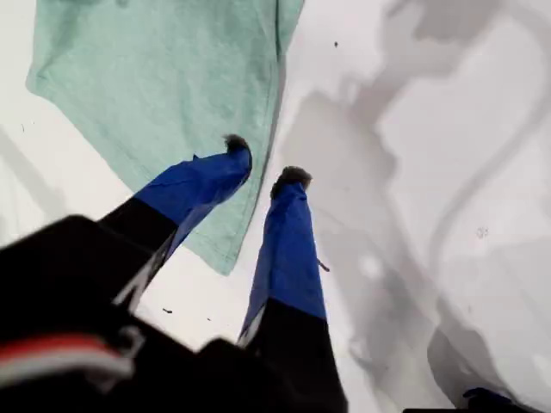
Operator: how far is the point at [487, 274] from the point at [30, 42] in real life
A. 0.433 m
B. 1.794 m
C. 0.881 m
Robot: A. 0.433 m
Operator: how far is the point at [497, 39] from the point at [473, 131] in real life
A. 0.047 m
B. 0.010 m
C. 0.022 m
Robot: A. 0.047 m
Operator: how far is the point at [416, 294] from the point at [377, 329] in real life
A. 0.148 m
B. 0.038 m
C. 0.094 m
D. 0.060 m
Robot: B. 0.038 m
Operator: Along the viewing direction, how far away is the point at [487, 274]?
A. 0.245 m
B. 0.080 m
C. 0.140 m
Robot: A. 0.245 m
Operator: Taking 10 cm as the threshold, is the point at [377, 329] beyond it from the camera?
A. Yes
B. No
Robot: A. Yes
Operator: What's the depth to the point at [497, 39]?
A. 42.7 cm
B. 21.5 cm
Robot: B. 21.5 cm
